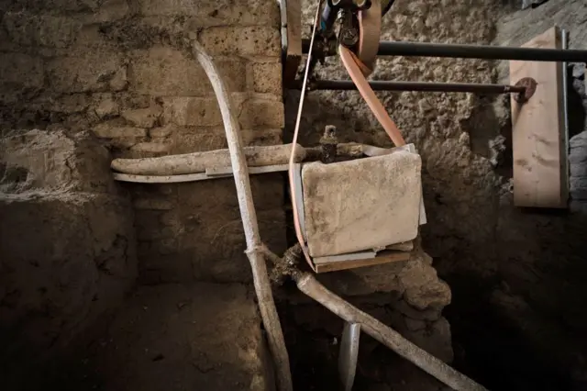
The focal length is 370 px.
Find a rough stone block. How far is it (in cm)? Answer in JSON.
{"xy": [361, 203], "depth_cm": 129.6}
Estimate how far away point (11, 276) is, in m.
1.061
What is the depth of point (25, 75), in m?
1.426
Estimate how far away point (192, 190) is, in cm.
149.2
